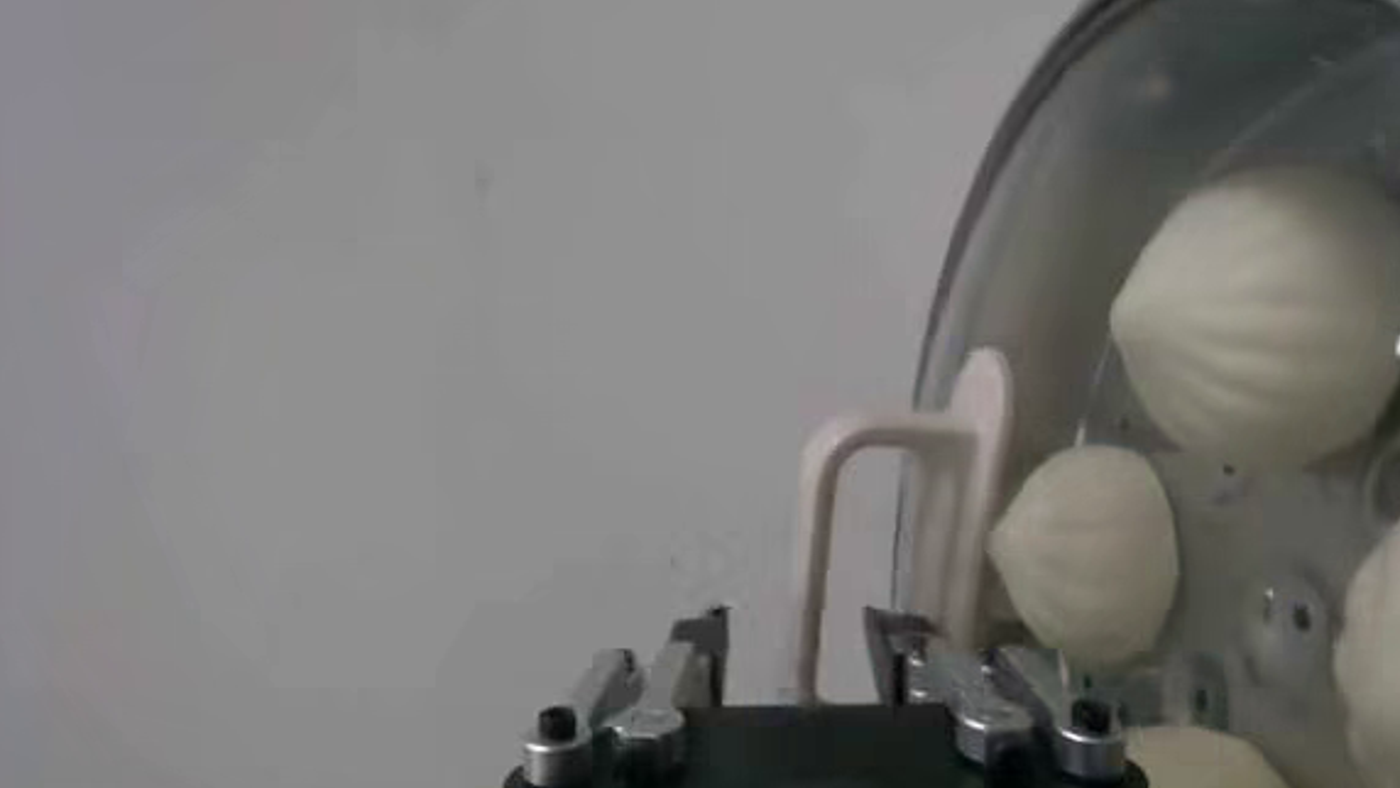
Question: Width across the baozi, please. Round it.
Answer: 0.07 m

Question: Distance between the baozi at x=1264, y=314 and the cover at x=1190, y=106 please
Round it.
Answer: 0.08 m

